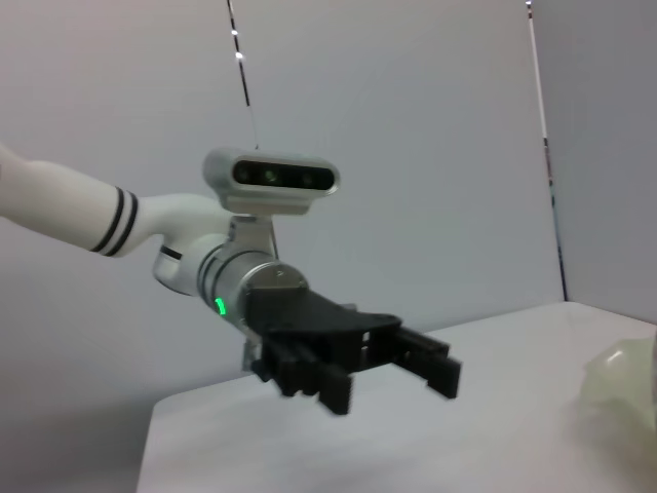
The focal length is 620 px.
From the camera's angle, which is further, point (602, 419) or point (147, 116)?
point (147, 116)

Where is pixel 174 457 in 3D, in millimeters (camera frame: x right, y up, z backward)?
(-156, -202, -607)

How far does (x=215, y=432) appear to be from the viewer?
0.65 metres

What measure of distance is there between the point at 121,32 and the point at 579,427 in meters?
0.69

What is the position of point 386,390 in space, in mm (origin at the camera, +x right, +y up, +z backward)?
(56, -155, -679)

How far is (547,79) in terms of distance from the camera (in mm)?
849

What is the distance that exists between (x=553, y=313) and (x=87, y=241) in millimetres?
621

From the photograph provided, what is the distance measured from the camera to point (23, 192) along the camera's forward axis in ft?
1.45

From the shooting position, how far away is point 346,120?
839mm

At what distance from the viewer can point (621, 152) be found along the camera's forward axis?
73.9 centimetres

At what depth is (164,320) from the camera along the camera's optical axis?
825 millimetres

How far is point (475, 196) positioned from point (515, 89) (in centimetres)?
15.6

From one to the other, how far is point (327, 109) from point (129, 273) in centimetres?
33.9

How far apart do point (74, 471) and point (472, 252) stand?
0.61 meters

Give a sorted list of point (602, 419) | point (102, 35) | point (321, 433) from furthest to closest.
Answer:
point (102, 35)
point (321, 433)
point (602, 419)

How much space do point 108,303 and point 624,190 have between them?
655 millimetres

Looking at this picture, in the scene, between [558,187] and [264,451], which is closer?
[264,451]

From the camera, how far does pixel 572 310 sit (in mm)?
851

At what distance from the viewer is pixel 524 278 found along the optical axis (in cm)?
89.5

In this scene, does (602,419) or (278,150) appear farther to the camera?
(278,150)

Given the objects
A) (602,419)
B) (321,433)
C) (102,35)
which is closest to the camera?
(602,419)

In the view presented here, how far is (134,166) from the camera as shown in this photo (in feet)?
2.65

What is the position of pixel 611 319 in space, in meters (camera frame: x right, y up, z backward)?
(0.346, -0.090, -0.787)
